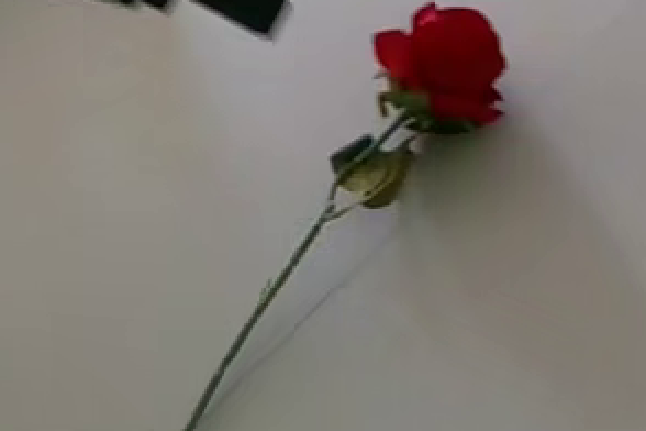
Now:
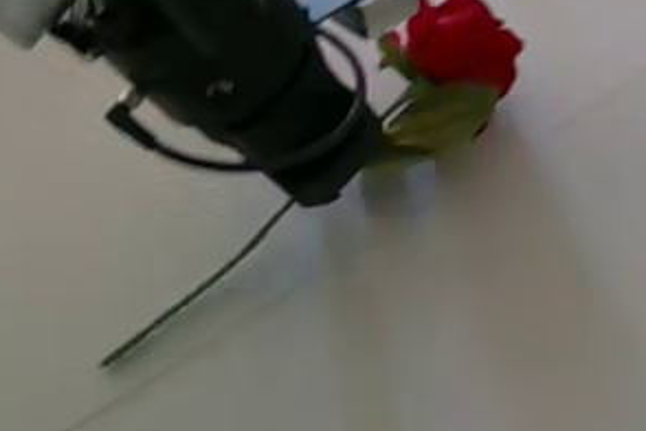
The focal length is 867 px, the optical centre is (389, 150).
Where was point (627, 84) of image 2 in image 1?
[620, 16]
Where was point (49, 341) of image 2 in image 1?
[104, 394]
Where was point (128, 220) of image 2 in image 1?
[155, 259]
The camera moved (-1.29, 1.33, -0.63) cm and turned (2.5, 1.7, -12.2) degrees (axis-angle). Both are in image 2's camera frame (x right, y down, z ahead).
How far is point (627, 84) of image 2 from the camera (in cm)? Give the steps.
Match in image 1: (620, 16)
Lens distortion: small
With the camera's turn undone = (620, 16) rotated by (-2.5, -1.7, 12.2) degrees = (611, 103)
Parallax in y = 103 − 84 = 19 px
Pixels from centre = 103 − 150 = -47 px
Depth = (focal length × move down − pixels from centre × move ahead) / parallax = (867 × 1.33 − (-47) × (-0.63)) / 19 = (1153.11 − 29.61) / 19 = 1123.5 / 19 = 59.1 cm
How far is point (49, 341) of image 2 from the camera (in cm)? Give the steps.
Match in image 1: (104, 394)
Lens distortion: small
With the camera's turn undone = (104, 394) rotated by (-2.5, -1.7, 12.2) degrees = (21, 368)
Parallax in x = 21 − 49 = -28 px
Pixels from centre = 21 − 389 = -368 px
Depth = (focal length × move right − pixels from centre × move ahead) / parallax = (867 × (-1.29) − (-368) × (-0.63)) / (-28) = (-1118.43 − 231.84) / (-28) = -1350.27 / (-28) = 48.2 cm
